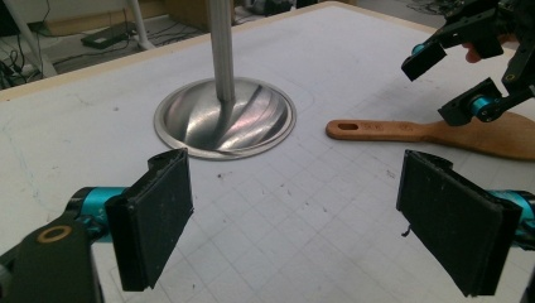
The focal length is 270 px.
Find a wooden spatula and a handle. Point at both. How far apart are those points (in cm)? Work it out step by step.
Wooden spatula: at (502, 138), depth ≈ 26.4 cm
Handle: at (345, 129), depth ≈ 27.4 cm
Difference in the image plane ≈ 15.1 cm
Depth difference = 27.4 − 26.4 = 1.0 cm
Distance = √(difference in the image plane² + depth difference²) = √(15.1² + 1.0²) = 15.1 cm
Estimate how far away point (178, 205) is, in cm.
8.9
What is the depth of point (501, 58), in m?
0.429
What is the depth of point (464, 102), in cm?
22.5
